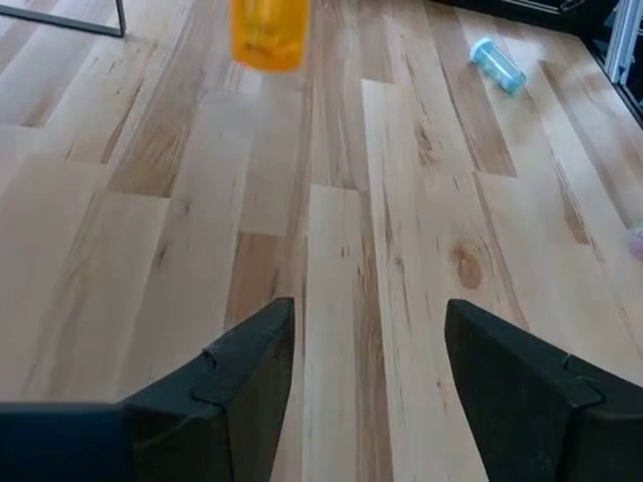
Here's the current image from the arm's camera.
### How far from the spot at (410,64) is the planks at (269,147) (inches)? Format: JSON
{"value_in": 8.0}

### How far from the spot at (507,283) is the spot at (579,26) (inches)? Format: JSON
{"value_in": 18.5}

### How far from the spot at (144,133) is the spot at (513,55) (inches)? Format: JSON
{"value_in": 16.7}

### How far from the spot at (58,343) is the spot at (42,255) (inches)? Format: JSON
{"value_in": 2.2}

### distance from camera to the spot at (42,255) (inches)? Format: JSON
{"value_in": 9.4}

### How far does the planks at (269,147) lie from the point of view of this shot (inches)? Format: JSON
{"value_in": 12.7}

